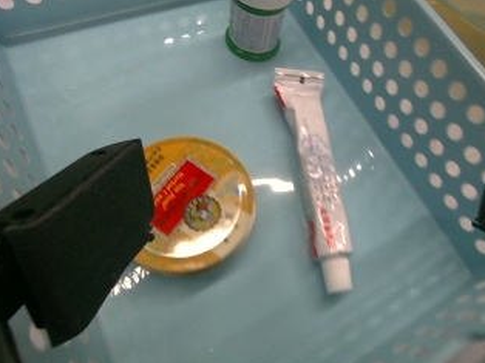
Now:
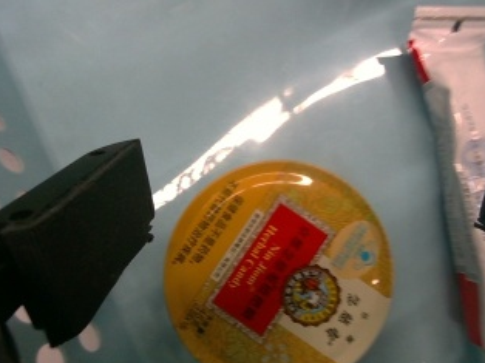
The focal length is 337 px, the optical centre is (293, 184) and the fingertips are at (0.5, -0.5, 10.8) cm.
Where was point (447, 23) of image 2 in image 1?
[296, 79]
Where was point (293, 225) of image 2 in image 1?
[194, 172]
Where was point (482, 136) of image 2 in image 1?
[314, 134]
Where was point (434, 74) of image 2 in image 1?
[287, 103]
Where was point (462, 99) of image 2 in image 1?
[303, 115]
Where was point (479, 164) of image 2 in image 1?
[312, 149]
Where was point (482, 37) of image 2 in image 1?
[318, 88]
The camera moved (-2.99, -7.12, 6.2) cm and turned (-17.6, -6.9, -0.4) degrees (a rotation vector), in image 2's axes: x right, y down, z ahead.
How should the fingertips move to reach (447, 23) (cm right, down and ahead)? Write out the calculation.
In image 1: (296, 79)
Lens distortion: small
With the camera's turn undone = (296, 79) rotated by (17.6, 6.9, 0.4) degrees = (342, -53)
Disparity in x = 342 - 447 = -105 px
Pixels from centre = 342 - 293 = 49 px
Depth = (focal length * move right - pixels from centre * move ahead) / disparity = (337 * (-2.99) - 49 * 6.2) / (-105) = (-1007.63 - 303.8) / (-105) = -1311.43 / (-105) = 12.5 cm
Right of the camera = (x - centre x) * depth / focal length = (447 - 293) * 12.5 / 337 = 5.7 cm
Down from the camera = (y - centre y) * depth / focal length = (23 - 184) * 12.5 / 337 = -6.0 cm
From the fingertips = (right, down, depth) - fingertips = (5.7, -6.0, 12.5) - (0.5, -0.5, 10.8) = (5.2, -5.5, 1.7) cm
Would closing now pinch that exact spot? no
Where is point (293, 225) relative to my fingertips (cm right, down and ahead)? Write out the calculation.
In image 1: (194, 172)
Lens distortion: small
With the camera's turn undone = (194, 172) rotated by (17.6, 6.9, 0.4) degrees = (233, 65)
Disparity in y = 65 - 225 = -160 px
Pixels from centre = 65 - 184 = -119 px
Depth = (focal length * move down - pixels from centre * move ahead) / disparity = (337 * (-7.12) - (-119) * 6.2) / (-160) = (-2399.44 - (-737.8)) / (-160) = -1661.64 / (-160) = 10.4 cm
Right of the camera = (x - centre x) * depth / focal length = (293 - 293) * 10.4 / 337 = 0.0 cm
Down from the camera = (y - centre y) * depth / focal length = (225 - 184) * 10.4 / 337 = 1.3 cm
From the fingertips = (right, down, depth) - fingertips = (0.0, 1.3, 10.4) - (0.5, -0.5, 10.8) = (-0.5, 1.8, -0.4) cm
Would closing now pinch that exact spot? maybe
